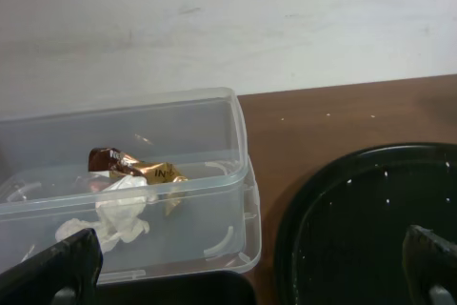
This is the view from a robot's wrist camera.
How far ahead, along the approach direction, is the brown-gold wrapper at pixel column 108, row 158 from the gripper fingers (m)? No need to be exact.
0.26

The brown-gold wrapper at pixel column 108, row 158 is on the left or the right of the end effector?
left

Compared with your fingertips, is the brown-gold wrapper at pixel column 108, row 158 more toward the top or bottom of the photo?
top

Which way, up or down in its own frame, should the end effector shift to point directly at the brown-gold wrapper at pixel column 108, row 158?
down

